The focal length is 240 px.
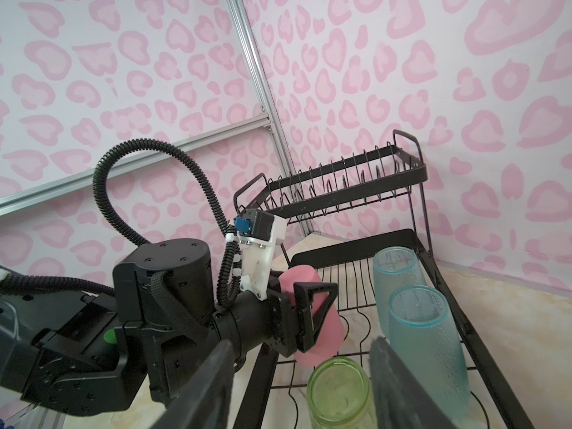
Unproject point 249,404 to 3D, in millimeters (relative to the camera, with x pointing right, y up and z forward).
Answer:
(-45, -227, 307)

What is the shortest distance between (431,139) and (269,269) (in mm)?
388

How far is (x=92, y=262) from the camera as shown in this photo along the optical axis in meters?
0.610

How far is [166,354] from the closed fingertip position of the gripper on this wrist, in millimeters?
160

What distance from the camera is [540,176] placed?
1.089 ft

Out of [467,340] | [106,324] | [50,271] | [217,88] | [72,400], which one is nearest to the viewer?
[72,400]

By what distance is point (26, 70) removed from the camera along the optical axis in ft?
1.722

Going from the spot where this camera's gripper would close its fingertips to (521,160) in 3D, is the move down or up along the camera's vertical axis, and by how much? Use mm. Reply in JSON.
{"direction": "up", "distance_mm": 128}

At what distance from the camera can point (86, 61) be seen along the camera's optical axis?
571 millimetres

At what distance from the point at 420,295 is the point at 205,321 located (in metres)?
0.221

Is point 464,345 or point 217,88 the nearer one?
point 464,345

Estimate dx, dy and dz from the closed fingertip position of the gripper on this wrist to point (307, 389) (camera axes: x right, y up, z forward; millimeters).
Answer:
(18, -112, 142)

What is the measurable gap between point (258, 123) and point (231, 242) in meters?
0.591

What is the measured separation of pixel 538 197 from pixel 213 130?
0.712 meters

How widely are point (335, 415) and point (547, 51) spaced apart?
466 millimetres

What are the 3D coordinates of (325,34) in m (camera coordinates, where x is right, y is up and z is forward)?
(0.091, 0.377, 0.534)

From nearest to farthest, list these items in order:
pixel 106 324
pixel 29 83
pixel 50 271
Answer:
pixel 106 324, pixel 29 83, pixel 50 271

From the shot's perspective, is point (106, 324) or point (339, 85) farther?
point (339, 85)

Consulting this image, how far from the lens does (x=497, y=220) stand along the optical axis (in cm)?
39.8

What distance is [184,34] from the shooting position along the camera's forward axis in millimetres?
663

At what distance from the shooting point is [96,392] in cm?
19.6

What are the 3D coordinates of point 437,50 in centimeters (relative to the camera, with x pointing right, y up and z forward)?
(24.9, 25.1, 37.9)

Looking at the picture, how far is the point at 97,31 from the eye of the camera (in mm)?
575

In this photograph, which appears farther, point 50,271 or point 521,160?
point 50,271

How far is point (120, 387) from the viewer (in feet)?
0.644

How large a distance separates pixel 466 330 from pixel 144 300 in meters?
0.356

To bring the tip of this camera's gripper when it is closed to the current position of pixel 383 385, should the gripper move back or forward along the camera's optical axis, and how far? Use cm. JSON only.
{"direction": "back", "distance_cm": 2.5}
